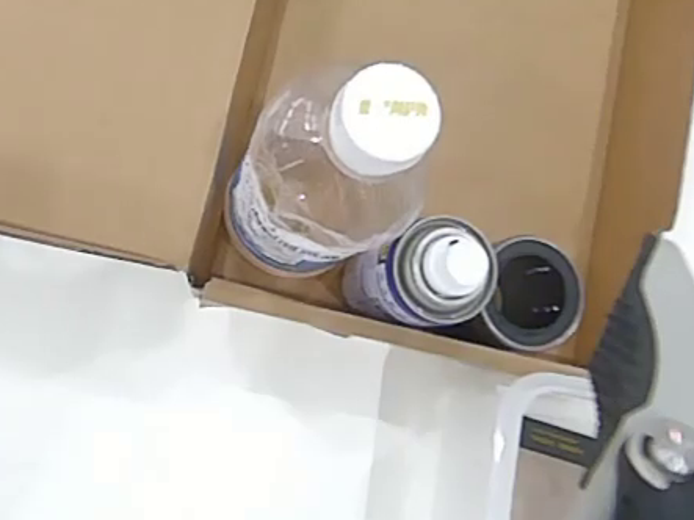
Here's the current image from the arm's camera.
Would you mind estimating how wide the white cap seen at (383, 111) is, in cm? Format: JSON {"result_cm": 3.1}
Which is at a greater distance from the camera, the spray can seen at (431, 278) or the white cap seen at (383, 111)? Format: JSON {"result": "spray can"}
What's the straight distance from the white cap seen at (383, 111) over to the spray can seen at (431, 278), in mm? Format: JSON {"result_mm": 106}
